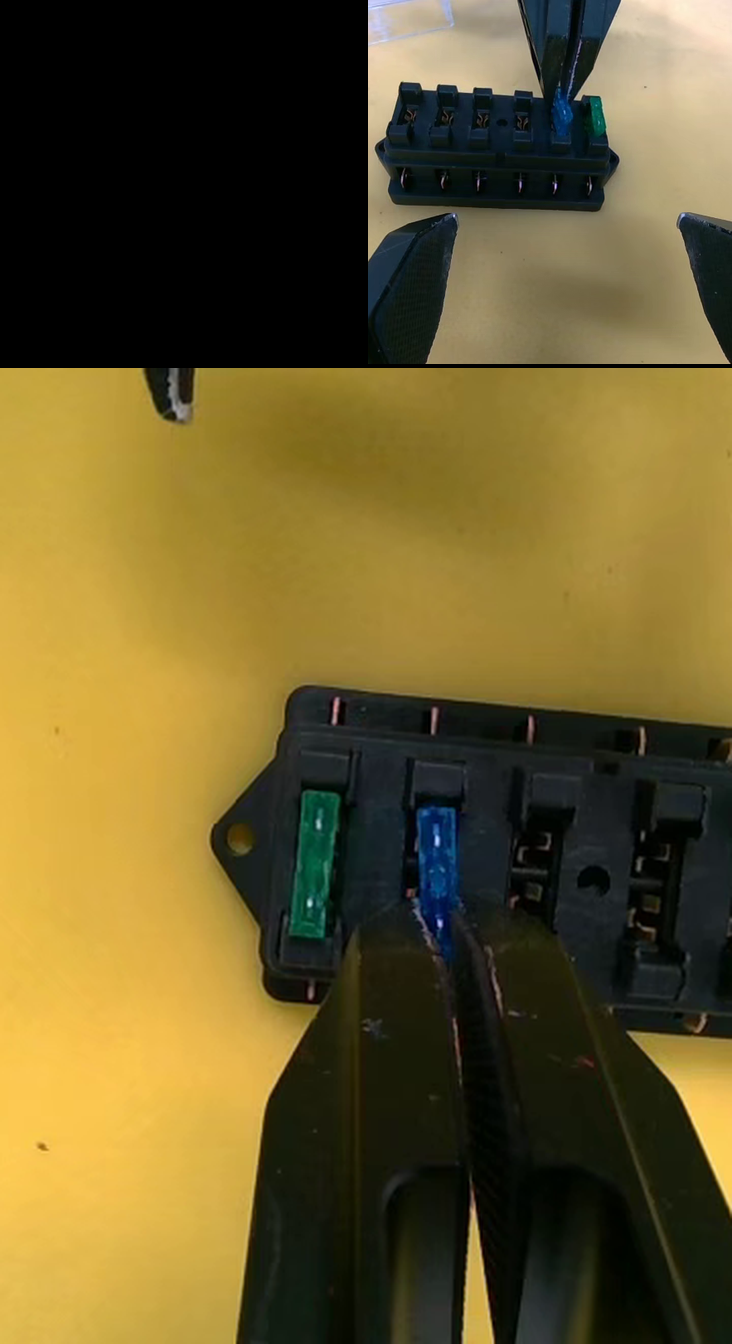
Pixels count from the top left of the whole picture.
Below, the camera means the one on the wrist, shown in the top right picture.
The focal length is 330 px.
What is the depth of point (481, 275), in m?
0.126
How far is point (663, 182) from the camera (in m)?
0.152
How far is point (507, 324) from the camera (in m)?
0.116
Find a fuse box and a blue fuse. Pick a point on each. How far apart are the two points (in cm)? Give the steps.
Fuse box: pixel (497, 157), depth ≈ 12.7 cm
Blue fuse: pixel (561, 115), depth ≈ 12.5 cm
Difference across the image ≈ 2.9 cm
Depth difference = 12.7 - 12.5 = 0.2 cm
Total distance = √(difference across the image² + depth difference²) = √(2.9² + 0.2²) = 2.9 cm
